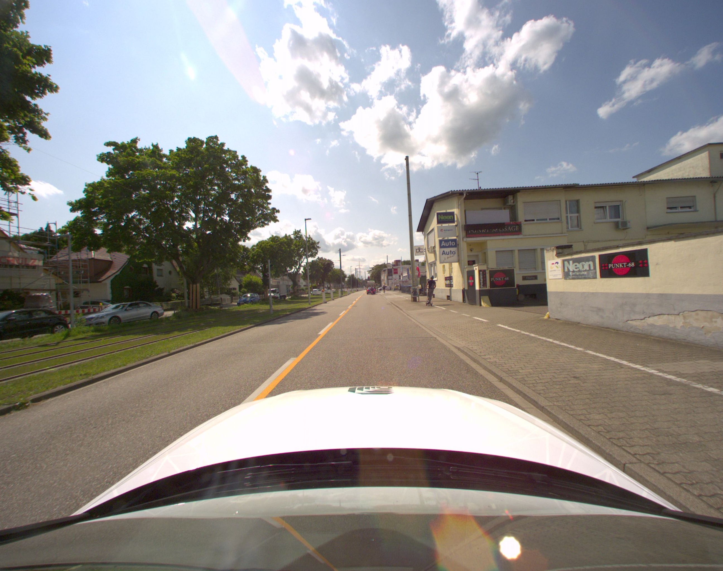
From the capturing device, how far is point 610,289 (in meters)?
6.75

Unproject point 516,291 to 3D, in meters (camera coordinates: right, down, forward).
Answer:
(9.45, 0.46, 17.02)

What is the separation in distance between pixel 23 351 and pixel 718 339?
17973 millimetres

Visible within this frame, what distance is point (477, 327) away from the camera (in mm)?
8661

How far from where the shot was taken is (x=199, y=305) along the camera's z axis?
23978mm

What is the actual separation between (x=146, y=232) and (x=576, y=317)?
1130 inches

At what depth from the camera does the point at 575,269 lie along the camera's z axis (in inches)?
306

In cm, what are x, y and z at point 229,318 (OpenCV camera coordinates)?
(-853, 213, 1691)

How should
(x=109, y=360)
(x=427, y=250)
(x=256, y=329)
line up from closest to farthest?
(x=109, y=360), (x=256, y=329), (x=427, y=250)

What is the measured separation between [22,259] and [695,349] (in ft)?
124

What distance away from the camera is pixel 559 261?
8406 millimetres

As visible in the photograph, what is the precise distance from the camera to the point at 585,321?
7.55m

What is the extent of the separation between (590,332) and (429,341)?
3788 mm

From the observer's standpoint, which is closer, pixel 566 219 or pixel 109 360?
pixel 109 360

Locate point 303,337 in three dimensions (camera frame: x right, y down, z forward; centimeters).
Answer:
(-186, 159, 806)

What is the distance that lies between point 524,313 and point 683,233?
19.6 feet

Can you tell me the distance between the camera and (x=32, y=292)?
23181mm

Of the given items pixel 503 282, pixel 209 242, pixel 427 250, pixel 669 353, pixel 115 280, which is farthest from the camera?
pixel 115 280

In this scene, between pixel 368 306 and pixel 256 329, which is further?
pixel 368 306

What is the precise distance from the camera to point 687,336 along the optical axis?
16.9 ft

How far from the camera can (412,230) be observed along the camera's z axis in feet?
74.9

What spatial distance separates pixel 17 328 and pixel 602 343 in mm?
20738

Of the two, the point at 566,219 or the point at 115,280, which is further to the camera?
the point at 115,280
